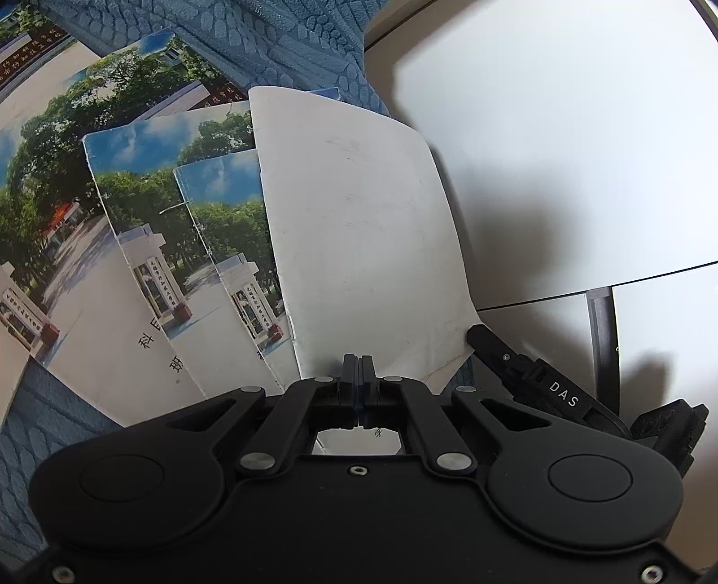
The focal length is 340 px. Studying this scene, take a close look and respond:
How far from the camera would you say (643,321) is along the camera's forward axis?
8.50 inches

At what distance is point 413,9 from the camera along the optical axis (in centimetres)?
29.9

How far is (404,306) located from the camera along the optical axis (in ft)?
0.716

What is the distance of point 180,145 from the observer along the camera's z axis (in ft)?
0.446

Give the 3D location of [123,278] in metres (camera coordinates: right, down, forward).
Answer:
(-0.095, -0.003, 0.112)

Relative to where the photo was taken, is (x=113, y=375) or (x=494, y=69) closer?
(x=113, y=375)

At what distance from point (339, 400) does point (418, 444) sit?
38mm

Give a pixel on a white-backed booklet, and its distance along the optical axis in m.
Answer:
[359,224], 0.205 m

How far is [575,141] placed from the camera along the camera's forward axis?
0.771 ft

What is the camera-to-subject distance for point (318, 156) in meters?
0.192

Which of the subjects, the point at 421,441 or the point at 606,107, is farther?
the point at 606,107

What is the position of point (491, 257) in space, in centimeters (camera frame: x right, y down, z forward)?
(13.8, -2.9, 32.4)

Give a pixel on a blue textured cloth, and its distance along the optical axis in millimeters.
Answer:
(278, 40), 194 millimeters

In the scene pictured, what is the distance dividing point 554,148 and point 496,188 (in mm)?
74

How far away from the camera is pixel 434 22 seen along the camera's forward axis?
11.54 inches

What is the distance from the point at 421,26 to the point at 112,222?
0.387 meters

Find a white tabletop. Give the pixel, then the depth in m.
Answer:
[560, 157], 0.250 m

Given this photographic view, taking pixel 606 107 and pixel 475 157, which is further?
pixel 475 157

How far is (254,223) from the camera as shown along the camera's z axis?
0.157 m

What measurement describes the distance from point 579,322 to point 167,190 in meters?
0.334
